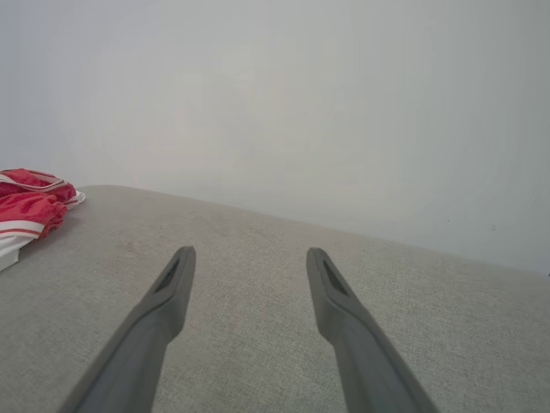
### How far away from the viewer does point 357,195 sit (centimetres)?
52.7

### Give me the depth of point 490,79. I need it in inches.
15.5

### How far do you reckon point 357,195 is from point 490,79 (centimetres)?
24.3

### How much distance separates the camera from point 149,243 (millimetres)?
320

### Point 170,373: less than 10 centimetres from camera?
no

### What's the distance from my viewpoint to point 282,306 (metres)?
0.237

